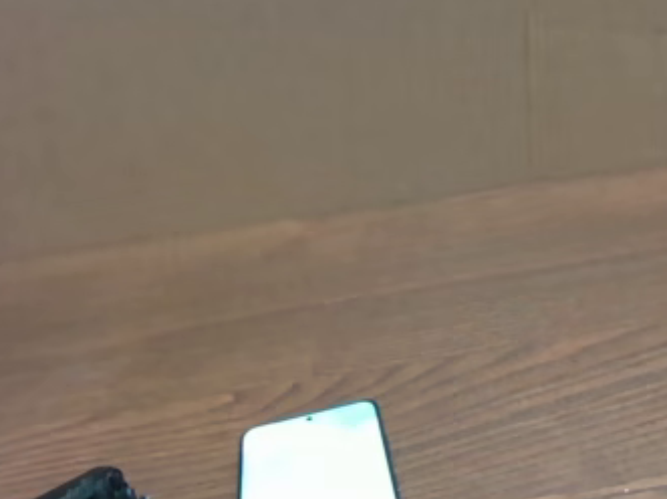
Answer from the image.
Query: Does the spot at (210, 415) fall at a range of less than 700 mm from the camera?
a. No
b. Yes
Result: b.
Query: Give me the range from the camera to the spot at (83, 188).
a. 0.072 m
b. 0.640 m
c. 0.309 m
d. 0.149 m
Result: b.
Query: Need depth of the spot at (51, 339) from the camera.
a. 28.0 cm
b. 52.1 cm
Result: b.
